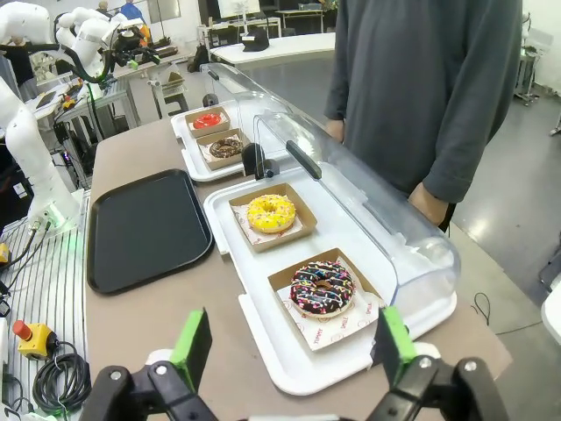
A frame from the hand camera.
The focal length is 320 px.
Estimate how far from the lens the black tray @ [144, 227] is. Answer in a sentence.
In this image, the depth of the black tray @ [144, 227] is roughly 63.5cm.
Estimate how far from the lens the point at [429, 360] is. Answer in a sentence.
In this image, the depth of the point at [429, 360] is roughly 9.2cm.
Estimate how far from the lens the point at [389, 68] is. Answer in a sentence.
In this image, the depth of the point at [389, 68] is roughly 54.9cm.
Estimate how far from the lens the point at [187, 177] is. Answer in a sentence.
In this image, the depth of the point at [187, 177] is roughly 74.8cm.
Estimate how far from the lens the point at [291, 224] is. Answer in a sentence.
In this image, the depth of the point at [291, 224] is roughly 57.9cm.
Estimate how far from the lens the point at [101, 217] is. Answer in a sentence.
In this image, the depth of the point at [101, 217] is roughly 67.9cm.
